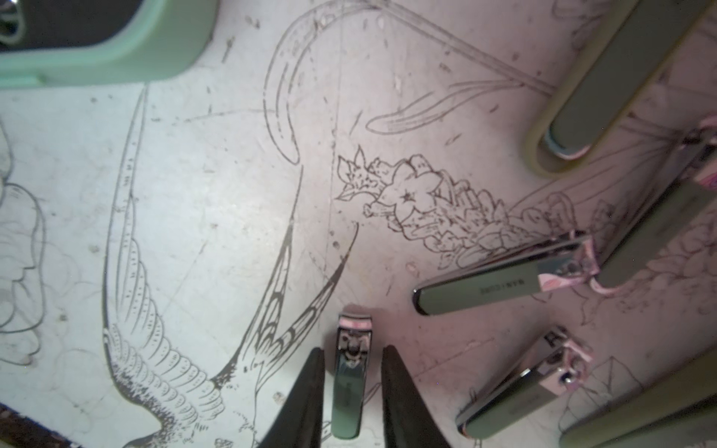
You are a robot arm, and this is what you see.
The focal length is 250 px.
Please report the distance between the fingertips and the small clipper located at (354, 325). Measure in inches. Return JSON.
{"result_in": 0.6}

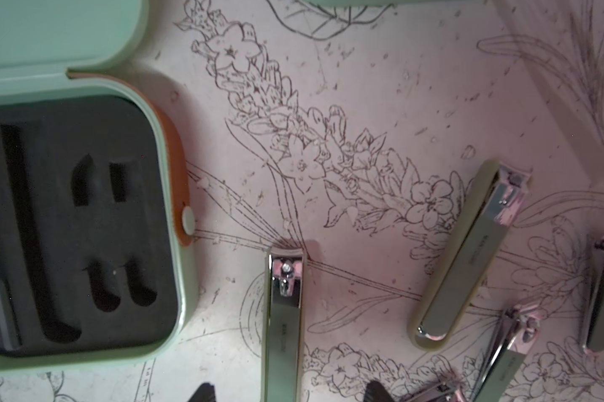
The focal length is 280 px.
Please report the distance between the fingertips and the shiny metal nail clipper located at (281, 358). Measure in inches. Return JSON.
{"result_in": 1.5}

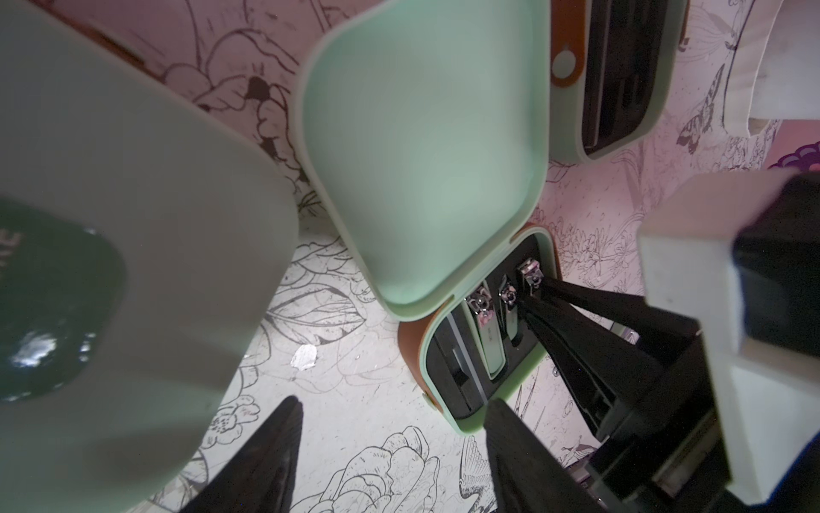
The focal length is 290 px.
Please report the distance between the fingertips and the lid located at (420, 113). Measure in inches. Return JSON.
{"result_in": 4.0}

